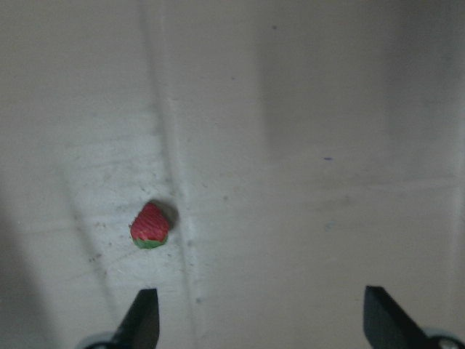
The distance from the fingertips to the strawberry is 14.4 cm.
